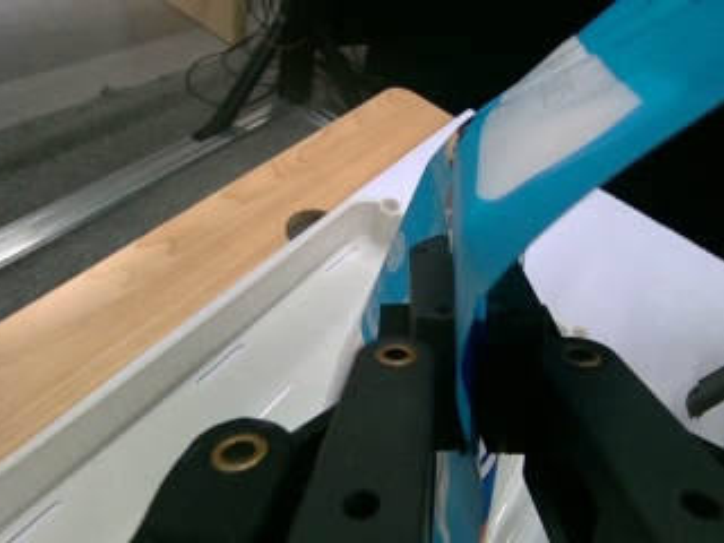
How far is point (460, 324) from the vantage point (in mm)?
79

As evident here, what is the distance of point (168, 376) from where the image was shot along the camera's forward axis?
0.923ft

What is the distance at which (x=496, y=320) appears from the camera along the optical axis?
0.078 metres

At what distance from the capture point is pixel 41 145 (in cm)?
132.3

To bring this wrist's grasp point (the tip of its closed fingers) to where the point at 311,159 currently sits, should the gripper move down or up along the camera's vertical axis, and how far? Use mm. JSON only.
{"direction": "up", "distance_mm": 107}

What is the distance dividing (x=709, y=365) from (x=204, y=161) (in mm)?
1287

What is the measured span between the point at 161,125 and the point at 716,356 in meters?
1.460

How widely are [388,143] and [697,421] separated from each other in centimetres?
36.4

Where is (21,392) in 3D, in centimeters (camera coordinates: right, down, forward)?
(-19.2, 6.9, 29.6)

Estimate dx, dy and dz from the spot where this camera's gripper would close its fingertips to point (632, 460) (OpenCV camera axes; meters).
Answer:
(0.009, 0.019, -0.059)

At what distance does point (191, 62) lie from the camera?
1.666 metres

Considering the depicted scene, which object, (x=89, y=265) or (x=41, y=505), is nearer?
(x=41, y=505)

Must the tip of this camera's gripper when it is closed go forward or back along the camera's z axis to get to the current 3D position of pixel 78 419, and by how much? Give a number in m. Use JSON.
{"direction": "forward", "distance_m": 0.129}

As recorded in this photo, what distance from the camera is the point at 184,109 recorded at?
151.3 cm

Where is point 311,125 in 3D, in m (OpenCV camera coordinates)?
(-0.155, -0.456, 1.555)

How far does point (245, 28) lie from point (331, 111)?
479mm

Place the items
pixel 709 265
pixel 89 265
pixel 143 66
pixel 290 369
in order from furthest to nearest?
pixel 143 66, pixel 89 265, pixel 709 265, pixel 290 369

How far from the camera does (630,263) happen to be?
1.403 feet

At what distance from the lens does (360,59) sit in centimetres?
153.1

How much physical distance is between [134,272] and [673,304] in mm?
433

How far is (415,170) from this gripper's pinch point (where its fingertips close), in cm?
35.7

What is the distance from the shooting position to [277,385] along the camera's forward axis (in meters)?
0.301

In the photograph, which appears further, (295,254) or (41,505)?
(295,254)

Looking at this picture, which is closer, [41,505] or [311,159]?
[41,505]

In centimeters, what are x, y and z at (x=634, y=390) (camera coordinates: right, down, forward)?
(3.6, 1.6, 6.2)

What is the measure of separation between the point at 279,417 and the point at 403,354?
232mm

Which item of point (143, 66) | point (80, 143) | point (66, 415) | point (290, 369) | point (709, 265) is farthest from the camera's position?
point (143, 66)
